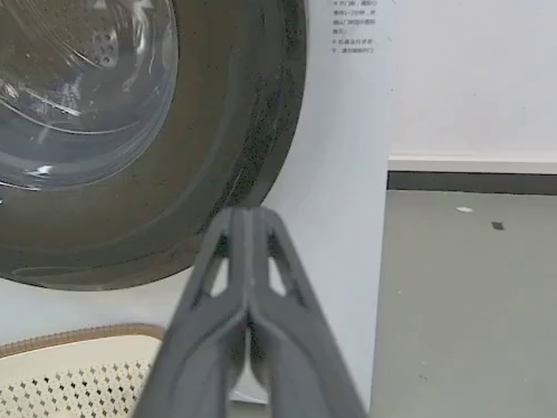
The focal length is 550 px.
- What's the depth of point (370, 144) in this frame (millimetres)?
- 435 mm
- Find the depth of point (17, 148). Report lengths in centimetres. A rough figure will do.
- 53 cm
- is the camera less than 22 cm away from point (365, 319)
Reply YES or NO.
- NO
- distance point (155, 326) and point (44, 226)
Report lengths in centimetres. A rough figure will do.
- 17 cm
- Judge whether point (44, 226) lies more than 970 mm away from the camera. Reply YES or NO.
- NO
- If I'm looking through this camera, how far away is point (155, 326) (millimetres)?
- 588 mm
